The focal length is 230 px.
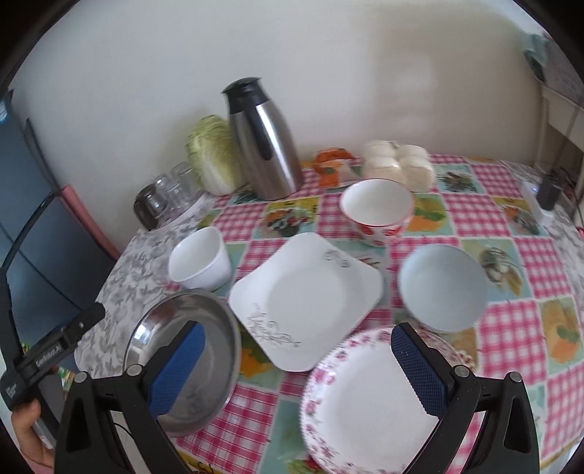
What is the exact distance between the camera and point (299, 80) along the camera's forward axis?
0.43 m

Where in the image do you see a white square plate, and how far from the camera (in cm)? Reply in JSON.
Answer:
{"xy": [306, 295], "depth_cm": 30.5}

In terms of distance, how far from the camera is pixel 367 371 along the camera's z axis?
21.8cm

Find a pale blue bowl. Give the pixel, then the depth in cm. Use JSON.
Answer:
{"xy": [442, 286], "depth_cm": 23.5}

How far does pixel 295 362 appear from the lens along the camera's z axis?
8.96 inches

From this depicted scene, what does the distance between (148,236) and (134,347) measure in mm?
403

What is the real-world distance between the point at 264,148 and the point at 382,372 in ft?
1.25

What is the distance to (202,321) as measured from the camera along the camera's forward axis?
12.82 inches

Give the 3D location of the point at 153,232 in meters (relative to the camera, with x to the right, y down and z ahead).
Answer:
(-0.417, -0.072, 0.559)

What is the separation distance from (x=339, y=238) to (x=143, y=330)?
1.247 feet

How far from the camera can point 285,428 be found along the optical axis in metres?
0.20

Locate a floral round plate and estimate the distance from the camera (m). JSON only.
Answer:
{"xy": [369, 405], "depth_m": 0.193}

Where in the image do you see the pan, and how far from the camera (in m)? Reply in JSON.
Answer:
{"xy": [213, 364], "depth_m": 0.274}

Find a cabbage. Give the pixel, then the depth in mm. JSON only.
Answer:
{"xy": [215, 155], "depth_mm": 455}

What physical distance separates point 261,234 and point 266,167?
146 mm

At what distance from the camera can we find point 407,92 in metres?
0.39

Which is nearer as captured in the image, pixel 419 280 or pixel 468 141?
pixel 419 280

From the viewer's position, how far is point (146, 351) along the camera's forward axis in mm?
304

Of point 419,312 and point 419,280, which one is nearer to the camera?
point 419,312

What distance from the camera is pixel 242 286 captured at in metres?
0.32

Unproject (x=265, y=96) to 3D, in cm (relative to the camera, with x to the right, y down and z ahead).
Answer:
(-6.0, -31.7, 35.8)

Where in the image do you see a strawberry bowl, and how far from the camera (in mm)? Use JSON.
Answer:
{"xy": [376, 211], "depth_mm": 363}

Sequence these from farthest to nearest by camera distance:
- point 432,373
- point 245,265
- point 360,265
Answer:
point 245,265
point 360,265
point 432,373
